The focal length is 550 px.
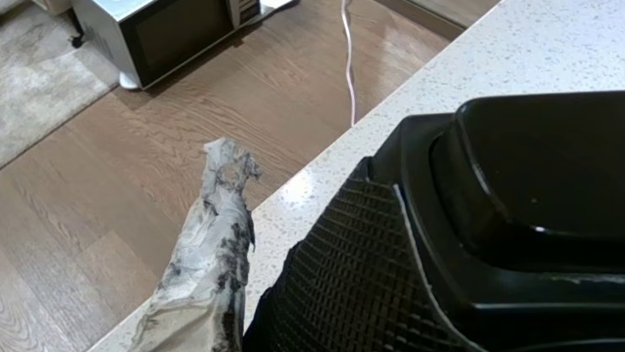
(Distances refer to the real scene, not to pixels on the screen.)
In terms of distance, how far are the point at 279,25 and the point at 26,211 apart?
101.8 cm

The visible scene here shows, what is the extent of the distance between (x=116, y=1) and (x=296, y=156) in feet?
2.245

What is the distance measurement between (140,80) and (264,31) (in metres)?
0.463

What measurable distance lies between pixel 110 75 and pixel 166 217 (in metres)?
0.631

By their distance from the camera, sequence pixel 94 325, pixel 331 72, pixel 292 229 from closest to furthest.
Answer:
pixel 292 229 < pixel 94 325 < pixel 331 72

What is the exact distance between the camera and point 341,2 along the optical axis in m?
1.968

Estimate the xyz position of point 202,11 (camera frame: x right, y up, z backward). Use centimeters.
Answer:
(-34.3, 50.2, -172.2)

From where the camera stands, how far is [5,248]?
143.9 cm

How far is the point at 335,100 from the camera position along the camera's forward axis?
5.581 ft

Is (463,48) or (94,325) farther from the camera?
(94,325)

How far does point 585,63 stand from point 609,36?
0.143ft

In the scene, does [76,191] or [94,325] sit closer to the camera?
[94,325]

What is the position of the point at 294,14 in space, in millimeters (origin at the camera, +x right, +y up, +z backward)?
(-69, 550, -1952)

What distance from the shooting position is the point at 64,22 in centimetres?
199.6

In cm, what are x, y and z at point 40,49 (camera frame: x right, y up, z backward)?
(-98.2, 45.5, -193.9)

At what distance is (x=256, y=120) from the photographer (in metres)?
1.673

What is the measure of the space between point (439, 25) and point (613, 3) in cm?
132.1

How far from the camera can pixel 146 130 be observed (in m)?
1.675

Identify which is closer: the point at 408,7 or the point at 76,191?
the point at 76,191

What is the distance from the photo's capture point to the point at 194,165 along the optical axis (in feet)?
5.148

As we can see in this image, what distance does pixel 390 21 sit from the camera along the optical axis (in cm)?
189.8

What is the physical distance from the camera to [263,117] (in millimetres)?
1677

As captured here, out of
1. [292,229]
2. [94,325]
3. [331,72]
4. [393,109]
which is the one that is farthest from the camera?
[331,72]
